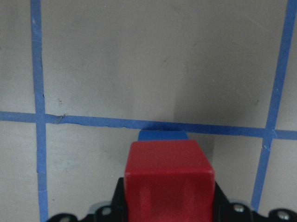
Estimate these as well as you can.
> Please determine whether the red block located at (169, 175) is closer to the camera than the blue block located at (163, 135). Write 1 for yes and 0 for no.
1
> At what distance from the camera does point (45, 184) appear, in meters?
0.239
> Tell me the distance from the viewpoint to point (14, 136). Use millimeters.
228
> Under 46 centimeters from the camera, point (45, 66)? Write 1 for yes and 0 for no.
1
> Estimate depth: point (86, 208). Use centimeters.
24.5
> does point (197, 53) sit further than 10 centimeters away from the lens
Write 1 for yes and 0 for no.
1
